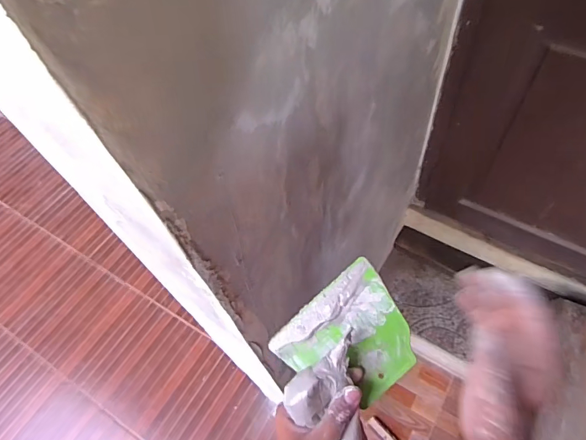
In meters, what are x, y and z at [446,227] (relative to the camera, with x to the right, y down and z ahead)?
(0.574, 0.028, 1.457)

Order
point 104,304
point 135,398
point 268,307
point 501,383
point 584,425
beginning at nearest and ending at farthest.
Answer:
point 501,383 → point 268,307 → point 584,425 → point 135,398 → point 104,304

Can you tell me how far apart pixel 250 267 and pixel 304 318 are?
0.403ft

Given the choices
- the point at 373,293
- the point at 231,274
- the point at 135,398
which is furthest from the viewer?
the point at 135,398

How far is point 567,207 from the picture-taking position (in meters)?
1.157

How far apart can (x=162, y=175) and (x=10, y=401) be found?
177.3cm

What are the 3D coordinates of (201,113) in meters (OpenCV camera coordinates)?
(-0.068, -0.080, 0.305)

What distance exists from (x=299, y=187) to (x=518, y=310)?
299mm

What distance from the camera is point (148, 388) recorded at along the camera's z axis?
157.1 cm

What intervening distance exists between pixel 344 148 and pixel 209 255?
31.6 cm

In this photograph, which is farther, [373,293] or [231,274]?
[231,274]

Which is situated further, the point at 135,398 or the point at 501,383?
the point at 135,398

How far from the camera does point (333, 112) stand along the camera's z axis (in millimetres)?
521

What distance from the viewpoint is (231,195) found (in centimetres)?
38.5

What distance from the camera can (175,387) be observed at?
5.101ft

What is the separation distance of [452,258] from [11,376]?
5.822ft

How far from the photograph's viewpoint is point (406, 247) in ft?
4.942

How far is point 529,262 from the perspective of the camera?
135.6cm

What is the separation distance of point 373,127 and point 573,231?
2.969 ft

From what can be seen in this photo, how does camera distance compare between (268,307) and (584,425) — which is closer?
(268,307)

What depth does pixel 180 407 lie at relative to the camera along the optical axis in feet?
5.015

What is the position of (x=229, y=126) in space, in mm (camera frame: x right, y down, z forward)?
(-53, -79, 340)

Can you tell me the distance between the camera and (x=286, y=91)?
0.396m
